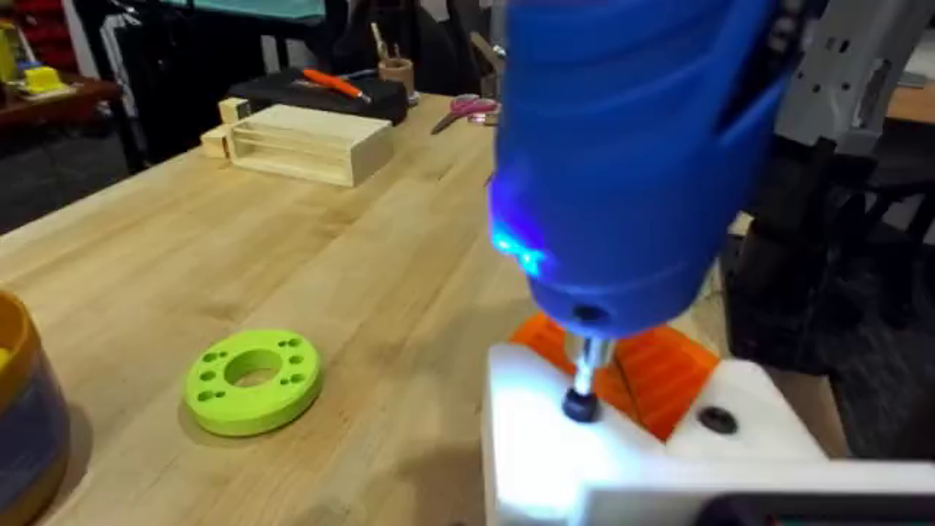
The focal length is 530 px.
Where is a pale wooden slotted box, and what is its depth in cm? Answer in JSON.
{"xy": [313, 145], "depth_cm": 66.7}
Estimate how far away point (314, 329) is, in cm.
43.2
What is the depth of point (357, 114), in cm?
75.1
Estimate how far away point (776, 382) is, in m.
0.40
